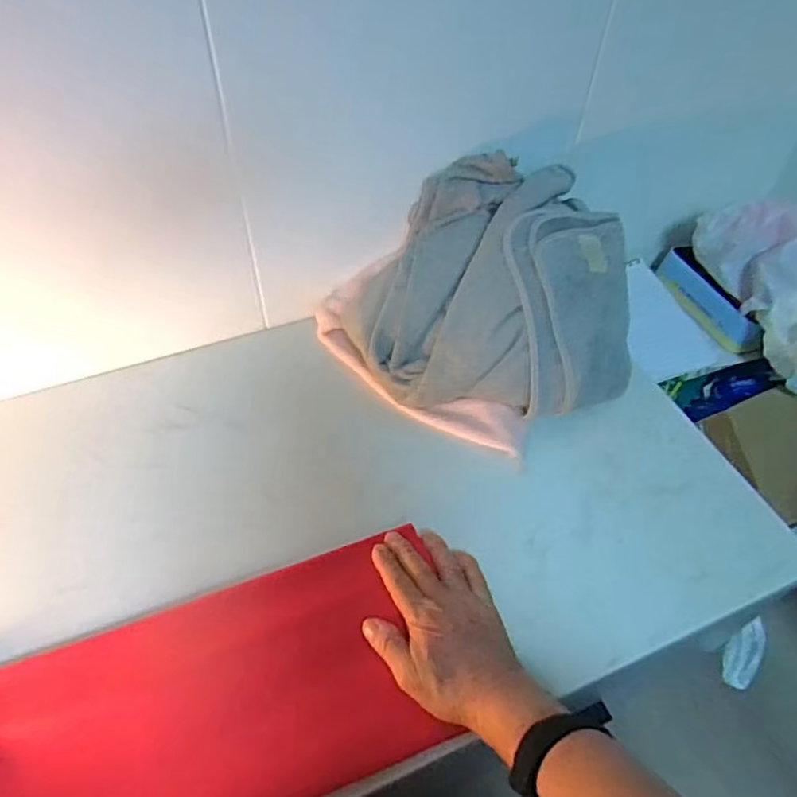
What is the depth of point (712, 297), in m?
0.834
